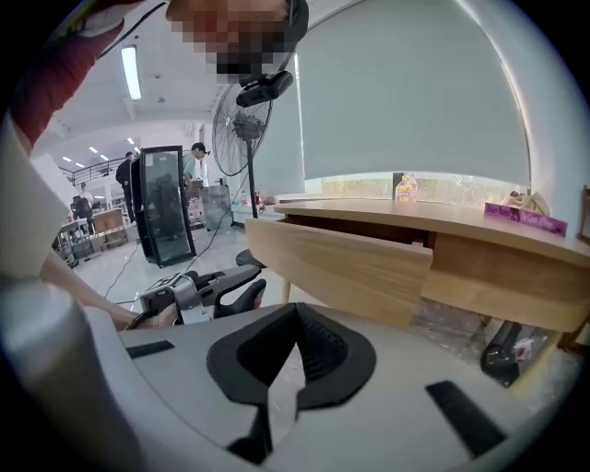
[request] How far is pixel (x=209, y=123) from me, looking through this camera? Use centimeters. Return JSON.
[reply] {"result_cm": 266.0}
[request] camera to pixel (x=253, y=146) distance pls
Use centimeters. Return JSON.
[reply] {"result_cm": 90.9}
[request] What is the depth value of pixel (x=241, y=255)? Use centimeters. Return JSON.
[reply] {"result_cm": 108.5}
